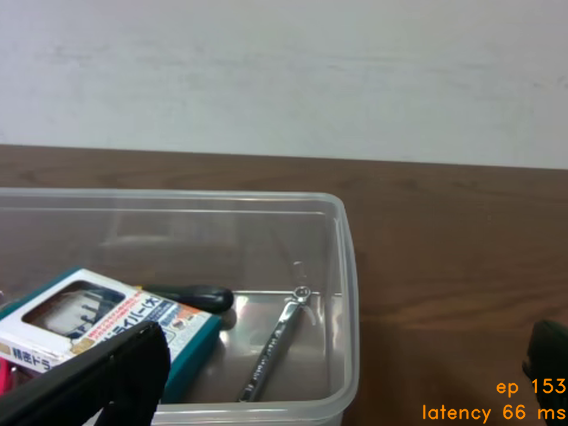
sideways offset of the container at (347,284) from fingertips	3mm to the right
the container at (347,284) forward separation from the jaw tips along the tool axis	118mm
